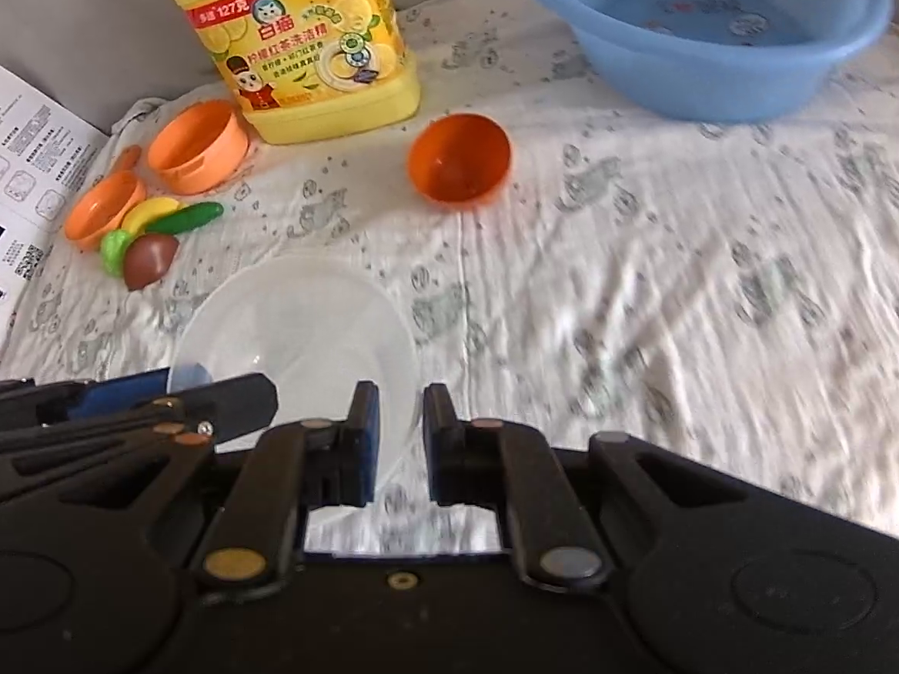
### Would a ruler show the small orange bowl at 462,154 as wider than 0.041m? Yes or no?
yes

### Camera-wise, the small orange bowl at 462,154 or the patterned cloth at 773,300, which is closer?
patterned cloth

